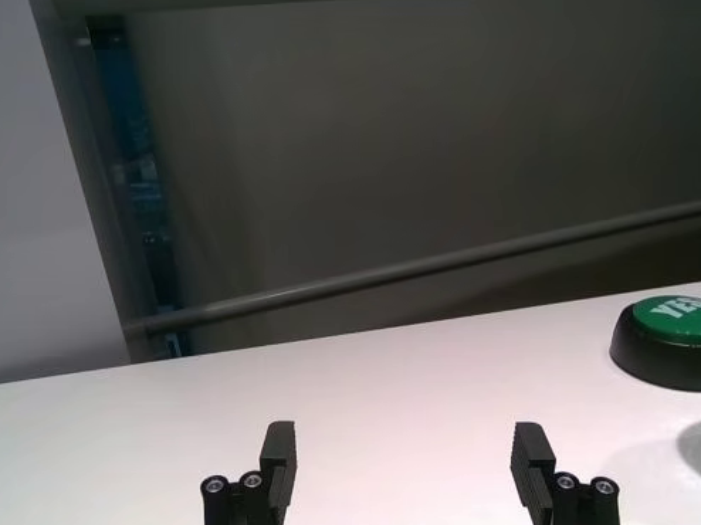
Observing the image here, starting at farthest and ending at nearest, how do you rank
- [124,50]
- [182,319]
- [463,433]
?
[124,50] > [182,319] > [463,433]

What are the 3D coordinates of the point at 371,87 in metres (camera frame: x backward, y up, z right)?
(-0.871, 0.270, 0.032)

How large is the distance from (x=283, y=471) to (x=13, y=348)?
413mm

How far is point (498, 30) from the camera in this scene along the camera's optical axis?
900mm

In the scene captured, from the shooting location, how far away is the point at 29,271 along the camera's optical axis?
17.95 inches

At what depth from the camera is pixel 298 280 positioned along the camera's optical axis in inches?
36.62

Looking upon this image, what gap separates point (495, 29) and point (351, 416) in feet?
2.479

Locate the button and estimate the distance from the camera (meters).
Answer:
(674, 335), 0.343 meters

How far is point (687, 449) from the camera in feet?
0.960

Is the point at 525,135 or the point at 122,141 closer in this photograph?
the point at 122,141

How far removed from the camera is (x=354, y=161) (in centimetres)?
89.5

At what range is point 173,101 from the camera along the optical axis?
81.2 centimetres

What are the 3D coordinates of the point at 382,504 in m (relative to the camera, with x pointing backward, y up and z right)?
(-0.282, -0.126, 0.017)

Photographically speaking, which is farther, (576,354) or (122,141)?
(122,141)

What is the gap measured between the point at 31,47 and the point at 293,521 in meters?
0.374

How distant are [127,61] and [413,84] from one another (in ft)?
1.378

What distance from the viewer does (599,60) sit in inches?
37.76

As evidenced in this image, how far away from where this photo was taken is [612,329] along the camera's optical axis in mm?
432
